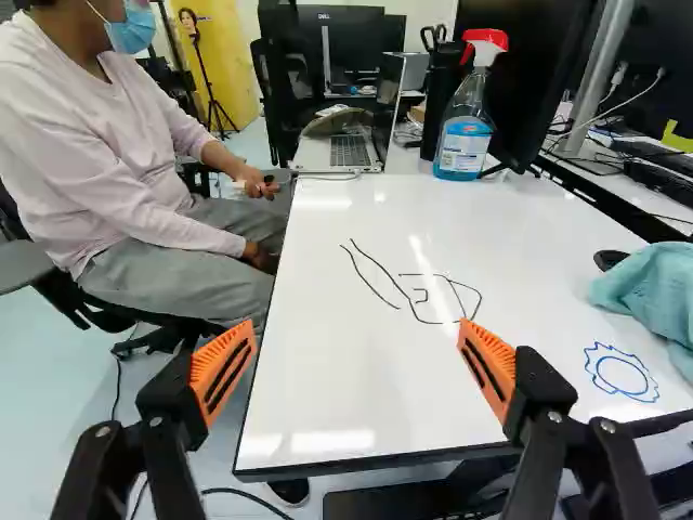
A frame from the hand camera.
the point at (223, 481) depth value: 30.5 inches
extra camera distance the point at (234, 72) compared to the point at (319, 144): 101.6 inches
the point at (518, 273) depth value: 14.0 inches
